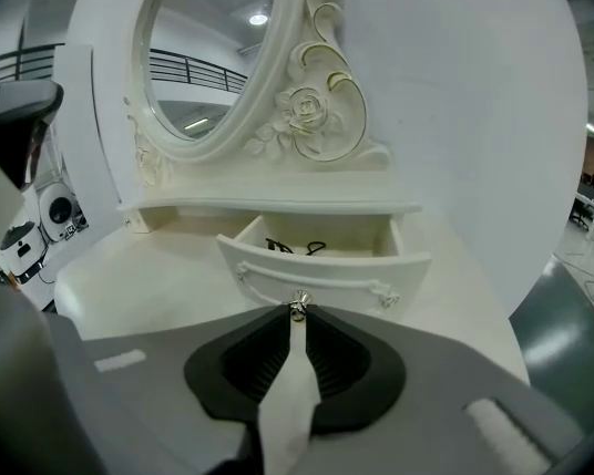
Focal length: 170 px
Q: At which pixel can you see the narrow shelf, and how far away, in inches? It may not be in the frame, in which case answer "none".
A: (277, 206), 6.6 inches
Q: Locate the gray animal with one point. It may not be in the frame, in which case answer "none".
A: none
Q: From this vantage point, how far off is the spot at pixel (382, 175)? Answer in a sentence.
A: I'd estimate 9.2 inches.
